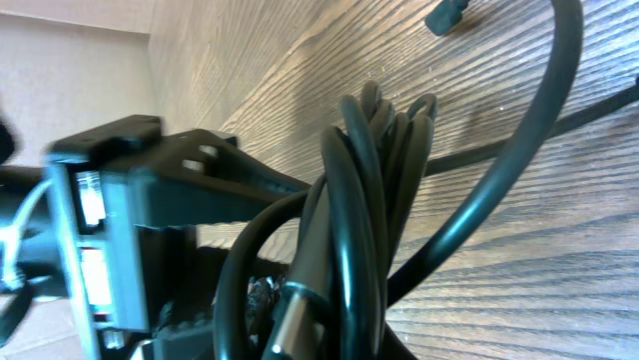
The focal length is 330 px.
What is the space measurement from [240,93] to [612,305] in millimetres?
379

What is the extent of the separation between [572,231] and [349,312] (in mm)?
125

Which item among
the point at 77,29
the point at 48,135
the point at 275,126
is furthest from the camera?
the point at 77,29

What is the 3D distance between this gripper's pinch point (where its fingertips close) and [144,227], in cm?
6.9

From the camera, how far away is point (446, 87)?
17.3cm

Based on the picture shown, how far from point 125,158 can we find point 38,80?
85.5 centimetres

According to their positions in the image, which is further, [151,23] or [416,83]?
[151,23]

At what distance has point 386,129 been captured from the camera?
0.10 meters

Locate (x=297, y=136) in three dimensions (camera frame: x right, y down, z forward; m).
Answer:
(-0.018, -0.039, 0.304)

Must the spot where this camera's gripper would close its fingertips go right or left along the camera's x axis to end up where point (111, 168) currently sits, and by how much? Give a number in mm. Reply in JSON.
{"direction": "left", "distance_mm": 70}

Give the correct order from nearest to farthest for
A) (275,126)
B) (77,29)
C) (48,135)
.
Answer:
1. (275,126)
2. (48,135)
3. (77,29)

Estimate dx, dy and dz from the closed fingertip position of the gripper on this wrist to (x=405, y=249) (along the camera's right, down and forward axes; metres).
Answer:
(0.059, 0.012, 0.118)

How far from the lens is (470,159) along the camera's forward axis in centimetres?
16.7

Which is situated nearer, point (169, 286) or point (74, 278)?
point (74, 278)

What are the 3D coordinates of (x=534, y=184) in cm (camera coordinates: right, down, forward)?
(9.8, 0.3, 14.4)

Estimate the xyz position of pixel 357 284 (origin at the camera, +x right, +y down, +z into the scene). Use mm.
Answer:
(8, 21, 63)

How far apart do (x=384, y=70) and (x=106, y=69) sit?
0.85 metres

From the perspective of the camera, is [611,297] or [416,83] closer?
[611,297]

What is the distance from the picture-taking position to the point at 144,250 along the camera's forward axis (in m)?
0.12

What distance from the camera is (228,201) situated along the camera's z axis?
122mm

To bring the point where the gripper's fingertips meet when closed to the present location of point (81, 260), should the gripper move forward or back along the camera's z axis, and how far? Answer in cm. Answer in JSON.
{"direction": "forward", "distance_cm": 2.3}

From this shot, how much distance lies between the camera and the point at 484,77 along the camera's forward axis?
15.6 centimetres

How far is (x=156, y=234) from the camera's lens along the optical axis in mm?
129

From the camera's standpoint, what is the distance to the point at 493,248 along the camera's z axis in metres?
0.16

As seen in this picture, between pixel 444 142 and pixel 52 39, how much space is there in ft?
3.10

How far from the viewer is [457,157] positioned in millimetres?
174

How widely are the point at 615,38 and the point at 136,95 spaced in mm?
941
